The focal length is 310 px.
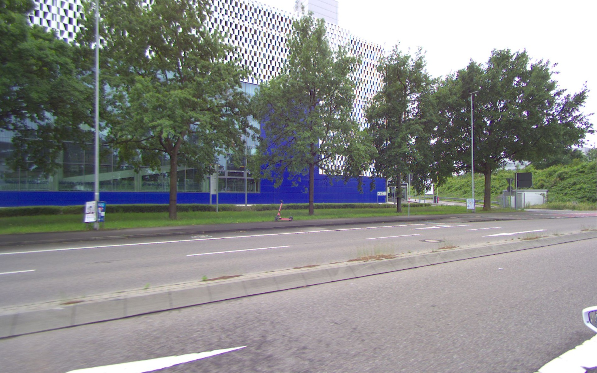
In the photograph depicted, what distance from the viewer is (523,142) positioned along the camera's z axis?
2718 centimetres

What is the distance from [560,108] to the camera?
26542 mm

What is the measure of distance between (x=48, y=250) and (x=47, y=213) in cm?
1500

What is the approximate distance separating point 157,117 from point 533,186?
161 feet

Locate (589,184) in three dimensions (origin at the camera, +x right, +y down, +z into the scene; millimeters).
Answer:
(37893, -495, 40212)

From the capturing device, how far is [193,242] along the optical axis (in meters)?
9.77

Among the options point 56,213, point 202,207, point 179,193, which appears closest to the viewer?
point 56,213

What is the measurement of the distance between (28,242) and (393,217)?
1773cm

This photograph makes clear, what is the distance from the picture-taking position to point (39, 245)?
969cm

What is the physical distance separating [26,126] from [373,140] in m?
24.8

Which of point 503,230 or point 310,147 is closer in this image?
point 503,230

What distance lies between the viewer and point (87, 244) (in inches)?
384

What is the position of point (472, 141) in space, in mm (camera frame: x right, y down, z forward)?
(18375, -4907, 32807)

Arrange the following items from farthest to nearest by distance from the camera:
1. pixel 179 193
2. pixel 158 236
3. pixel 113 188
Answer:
1. pixel 179 193
2. pixel 113 188
3. pixel 158 236

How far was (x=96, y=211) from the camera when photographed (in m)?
13.5

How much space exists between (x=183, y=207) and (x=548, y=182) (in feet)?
177

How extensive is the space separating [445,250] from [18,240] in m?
13.5

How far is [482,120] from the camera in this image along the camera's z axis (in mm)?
32019

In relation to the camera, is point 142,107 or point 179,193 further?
point 179,193

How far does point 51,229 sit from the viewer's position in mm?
12601

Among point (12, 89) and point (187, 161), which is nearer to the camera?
point (12, 89)

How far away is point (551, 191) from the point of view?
4504 cm

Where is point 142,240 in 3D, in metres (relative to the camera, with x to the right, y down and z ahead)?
(-5.39, 1.69, 10.41)
